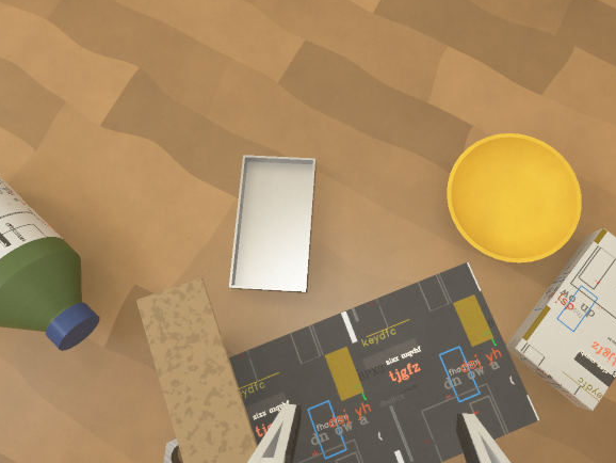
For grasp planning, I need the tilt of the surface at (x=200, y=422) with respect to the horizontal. 13°
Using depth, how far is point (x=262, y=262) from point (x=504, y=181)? 192mm
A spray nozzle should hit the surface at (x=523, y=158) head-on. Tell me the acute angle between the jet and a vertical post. 37°
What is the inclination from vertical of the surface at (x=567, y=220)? 37°
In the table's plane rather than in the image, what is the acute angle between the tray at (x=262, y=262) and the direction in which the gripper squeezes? 90°
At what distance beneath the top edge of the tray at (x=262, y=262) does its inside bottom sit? 10mm
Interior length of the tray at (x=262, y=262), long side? 97mm
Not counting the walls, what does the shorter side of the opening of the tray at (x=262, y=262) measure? 52mm
